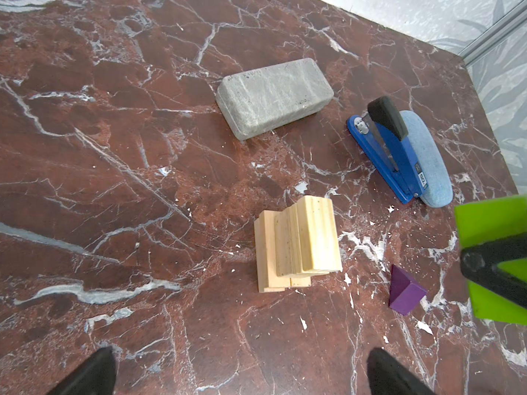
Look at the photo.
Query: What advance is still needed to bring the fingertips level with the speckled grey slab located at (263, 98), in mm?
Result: Still 273mm.
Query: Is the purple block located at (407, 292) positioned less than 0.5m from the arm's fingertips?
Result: yes
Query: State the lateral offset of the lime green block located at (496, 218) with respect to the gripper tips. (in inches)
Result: For the lime green block located at (496, 218): 5.3in right.
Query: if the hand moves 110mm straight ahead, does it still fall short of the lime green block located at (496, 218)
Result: no
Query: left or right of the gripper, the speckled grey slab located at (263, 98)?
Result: right
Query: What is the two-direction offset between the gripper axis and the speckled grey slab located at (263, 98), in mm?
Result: Aligning the claw with the speckled grey slab located at (263, 98) in gripper coordinates takes 28mm right and 77mm up.
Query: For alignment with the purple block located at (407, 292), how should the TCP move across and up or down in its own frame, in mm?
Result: In the gripper's frame, pointing the fingers straight at the purple block located at (407, 292) calls for a shift of 210mm right and 129mm down.
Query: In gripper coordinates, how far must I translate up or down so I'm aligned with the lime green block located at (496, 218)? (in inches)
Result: The TCP, moving up or down in the gripper's frame to center on the lime green block located at (496, 218), needs to go 1.2in up.
